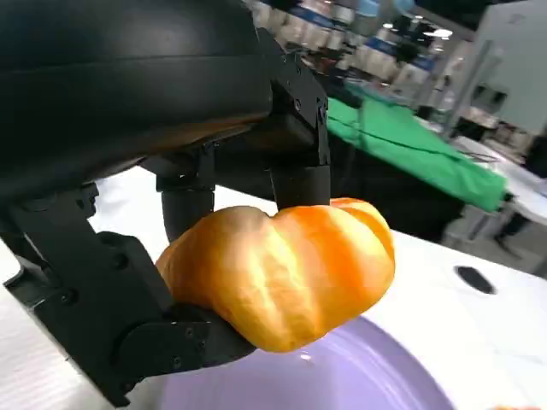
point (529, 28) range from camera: 96 cm.
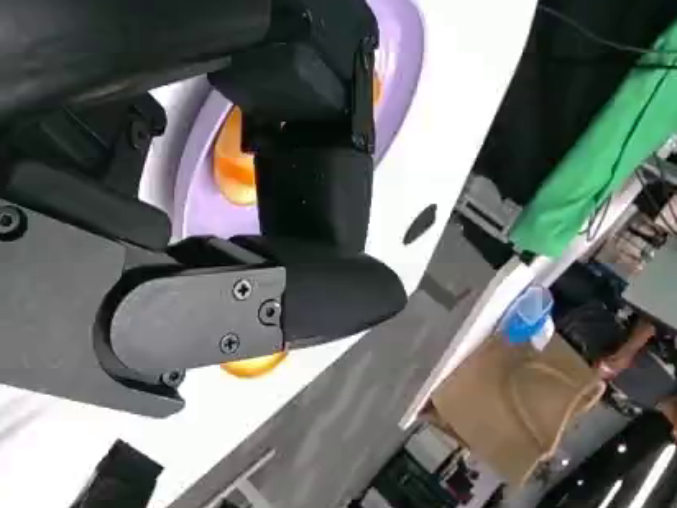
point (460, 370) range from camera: 138 cm.
